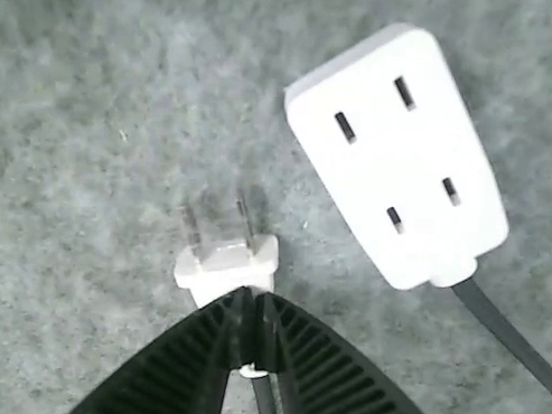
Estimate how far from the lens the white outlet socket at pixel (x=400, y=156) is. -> 95 mm
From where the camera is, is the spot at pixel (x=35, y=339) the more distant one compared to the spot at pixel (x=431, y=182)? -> yep
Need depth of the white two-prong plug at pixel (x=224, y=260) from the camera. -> 118 mm
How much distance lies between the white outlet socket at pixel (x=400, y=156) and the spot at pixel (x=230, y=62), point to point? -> 41 mm
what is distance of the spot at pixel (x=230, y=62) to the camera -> 108 mm
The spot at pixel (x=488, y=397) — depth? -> 142 mm
